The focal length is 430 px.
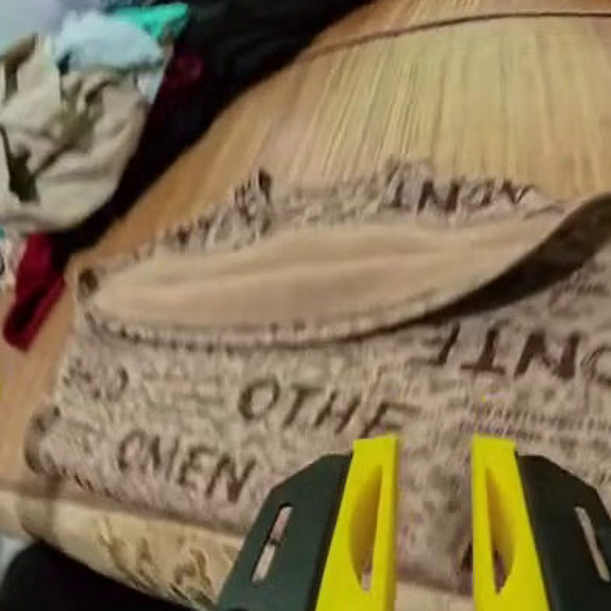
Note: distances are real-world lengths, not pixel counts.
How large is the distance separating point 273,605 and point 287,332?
9.76 inches

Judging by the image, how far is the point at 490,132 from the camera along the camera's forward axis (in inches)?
15.00

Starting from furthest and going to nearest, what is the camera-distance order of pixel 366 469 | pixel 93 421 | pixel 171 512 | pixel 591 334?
pixel 93 421, pixel 171 512, pixel 591 334, pixel 366 469

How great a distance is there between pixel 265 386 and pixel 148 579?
0.21 m

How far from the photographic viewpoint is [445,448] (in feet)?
0.67

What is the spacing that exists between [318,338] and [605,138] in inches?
11.73

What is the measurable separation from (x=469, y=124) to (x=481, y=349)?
273 mm

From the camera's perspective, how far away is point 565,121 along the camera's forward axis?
351mm

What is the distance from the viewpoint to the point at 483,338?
9.08 inches

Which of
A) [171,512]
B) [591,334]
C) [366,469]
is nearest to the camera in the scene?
[366,469]

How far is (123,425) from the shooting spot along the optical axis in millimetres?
350

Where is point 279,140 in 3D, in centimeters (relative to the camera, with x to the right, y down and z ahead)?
(-3.9, -20.6, 55.2)

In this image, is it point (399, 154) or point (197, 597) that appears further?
point (399, 154)

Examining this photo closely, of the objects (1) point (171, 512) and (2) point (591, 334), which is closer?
(2) point (591, 334)

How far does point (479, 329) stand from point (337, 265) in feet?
0.41

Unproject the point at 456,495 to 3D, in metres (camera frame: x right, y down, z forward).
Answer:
(0.072, 0.090, 0.187)

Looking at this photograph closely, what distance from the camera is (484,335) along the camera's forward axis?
23.1 cm

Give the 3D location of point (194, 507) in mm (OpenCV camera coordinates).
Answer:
(-77, 122, 259)

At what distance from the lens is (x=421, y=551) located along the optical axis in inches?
7.07

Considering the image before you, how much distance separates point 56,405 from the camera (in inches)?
17.01

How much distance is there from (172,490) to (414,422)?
17.2cm

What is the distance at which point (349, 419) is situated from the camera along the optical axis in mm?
244

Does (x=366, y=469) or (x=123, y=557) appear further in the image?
(x=123, y=557)
